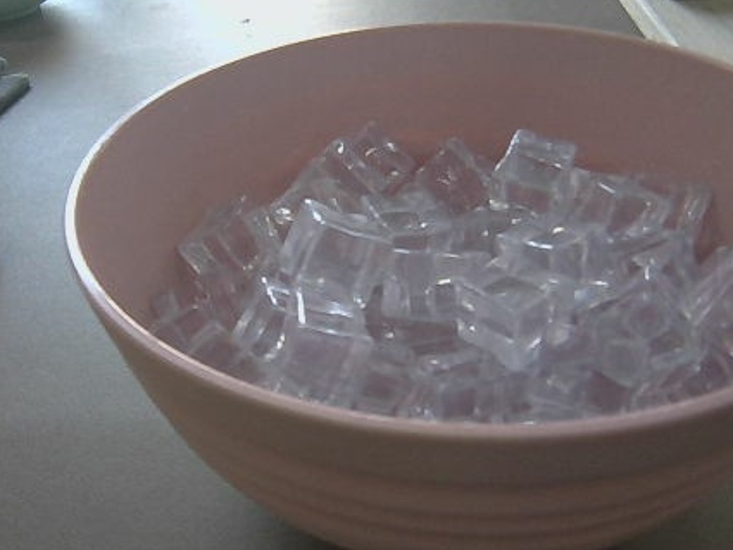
<question>Could you estimate how far the spot at (430, 518) is from the camera? Answer in a sentence.</question>
<answer>It's roughly 15.1 cm from the lens.</answer>
<question>I need the actual distance from the spot at (45, 540) to the spot at (609, 181), not the on-screen one. Answer in a sentence.</question>
<answer>The distance is about 20.6 cm.</answer>
<question>I want to know how far the spot at (430, 518) is from the spot at (366, 130). Tell me briefly.</question>
<answer>Just about 18.0 cm.</answer>
<question>is the spot at (45, 540) more distant from the lens than the spot at (540, 33)</question>
<answer>Nope</answer>
